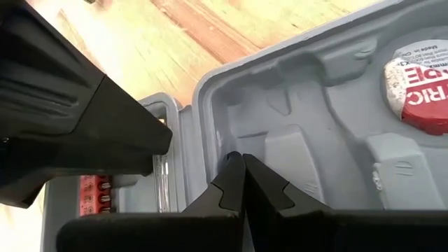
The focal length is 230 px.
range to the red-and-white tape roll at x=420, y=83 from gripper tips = 7.8 cm.
